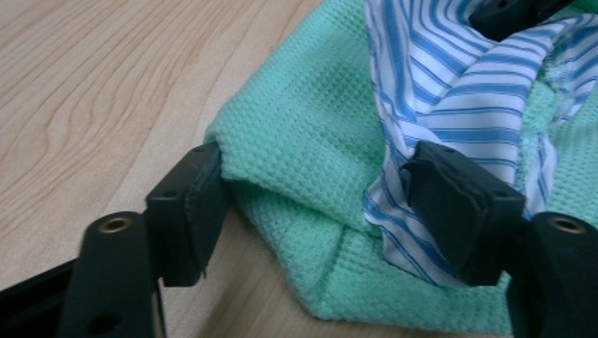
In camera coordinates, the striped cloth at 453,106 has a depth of 99 millimeters.
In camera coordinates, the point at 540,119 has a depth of 104 millimeters.
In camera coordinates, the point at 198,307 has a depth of 91 millimeters.
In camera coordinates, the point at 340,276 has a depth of 83 millimeters.
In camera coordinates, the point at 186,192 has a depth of 67 millimeters.
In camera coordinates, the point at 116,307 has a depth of 47 millimeters.
